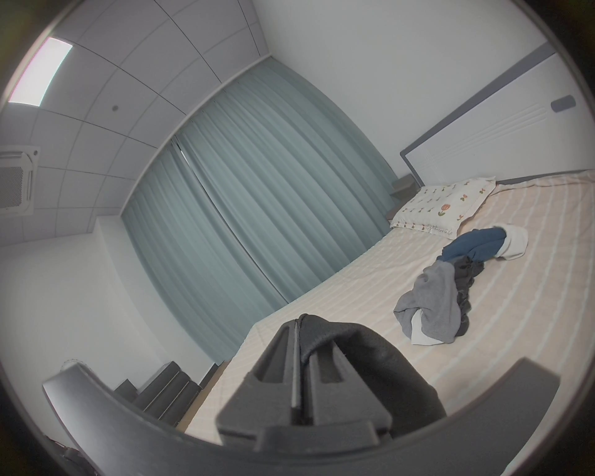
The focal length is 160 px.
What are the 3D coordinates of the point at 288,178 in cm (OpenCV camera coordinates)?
(-8.6, -58.6, 151.4)

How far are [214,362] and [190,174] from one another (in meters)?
2.683

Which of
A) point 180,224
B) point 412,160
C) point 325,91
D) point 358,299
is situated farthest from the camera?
point 180,224

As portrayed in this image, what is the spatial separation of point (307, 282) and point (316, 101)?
6.342 feet

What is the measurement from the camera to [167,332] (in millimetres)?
1641

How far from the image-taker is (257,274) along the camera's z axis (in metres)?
1.636

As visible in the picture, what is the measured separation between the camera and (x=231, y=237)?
5.341ft

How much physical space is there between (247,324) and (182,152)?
2.273 meters

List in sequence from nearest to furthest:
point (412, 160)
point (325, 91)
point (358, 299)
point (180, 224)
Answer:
point (358, 299) < point (412, 160) < point (325, 91) < point (180, 224)

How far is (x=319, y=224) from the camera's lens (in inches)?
60.08

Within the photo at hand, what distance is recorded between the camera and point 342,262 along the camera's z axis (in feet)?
5.039

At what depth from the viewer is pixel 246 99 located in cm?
146.8

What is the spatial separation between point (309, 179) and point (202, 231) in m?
1.296

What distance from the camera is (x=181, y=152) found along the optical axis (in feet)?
5.264

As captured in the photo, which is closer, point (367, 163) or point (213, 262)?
point (367, 163)

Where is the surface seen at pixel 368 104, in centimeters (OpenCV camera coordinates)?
(58.7, -110.3, 101.8)

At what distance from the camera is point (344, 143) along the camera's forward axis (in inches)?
56.64

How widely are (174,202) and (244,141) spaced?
45.39 inches

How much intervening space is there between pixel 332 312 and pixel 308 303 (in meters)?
0.330

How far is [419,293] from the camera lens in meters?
0.371

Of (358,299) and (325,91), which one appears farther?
(325,91)

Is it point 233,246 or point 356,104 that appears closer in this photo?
point 356,104

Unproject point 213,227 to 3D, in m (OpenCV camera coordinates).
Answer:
(-0.922, -0.118, 1.641)
